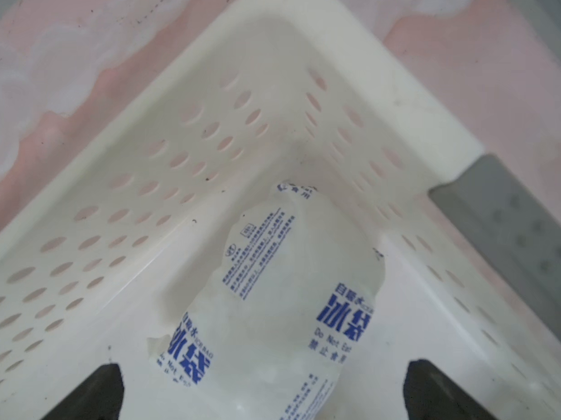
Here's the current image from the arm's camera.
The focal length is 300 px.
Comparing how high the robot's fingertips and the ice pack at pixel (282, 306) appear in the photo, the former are lower.
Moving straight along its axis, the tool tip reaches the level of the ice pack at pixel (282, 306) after 2.5cm.
